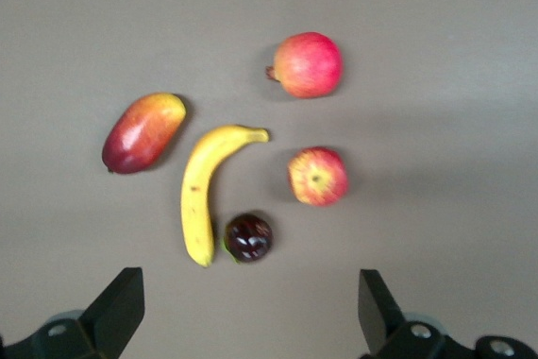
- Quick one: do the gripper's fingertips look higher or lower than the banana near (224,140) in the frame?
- Lower.
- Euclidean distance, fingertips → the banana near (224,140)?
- 29.6 cm.
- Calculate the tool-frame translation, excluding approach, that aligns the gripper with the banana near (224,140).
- Left: 5.1 cm; up: 4.9 cm.
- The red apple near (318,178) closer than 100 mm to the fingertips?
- No.
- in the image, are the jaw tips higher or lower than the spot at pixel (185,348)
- Higher.
